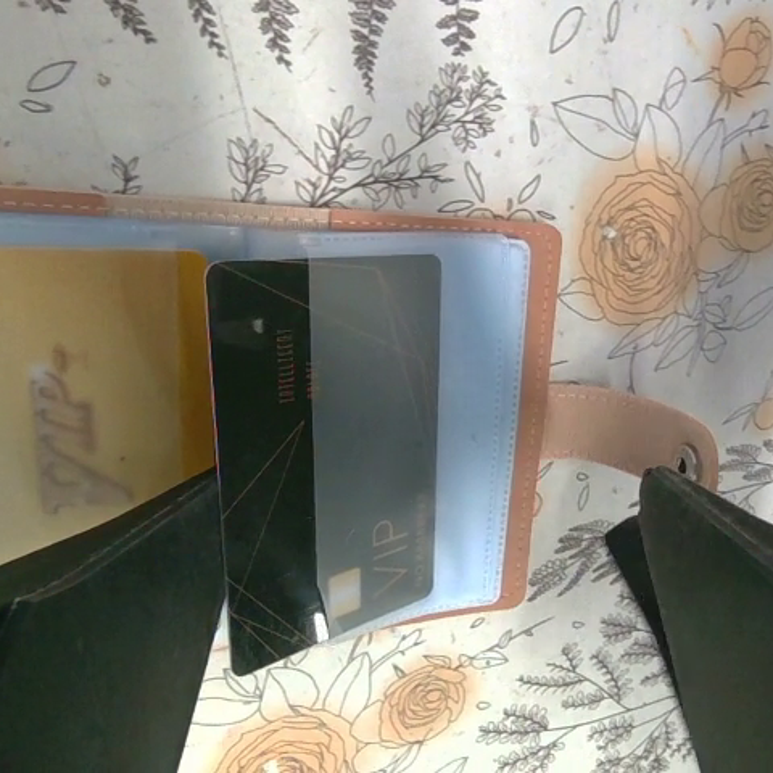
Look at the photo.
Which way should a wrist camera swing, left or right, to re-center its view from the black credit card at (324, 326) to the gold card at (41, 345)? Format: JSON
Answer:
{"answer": "left"}
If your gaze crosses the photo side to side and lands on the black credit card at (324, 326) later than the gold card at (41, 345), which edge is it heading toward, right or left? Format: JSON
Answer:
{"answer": "right"}
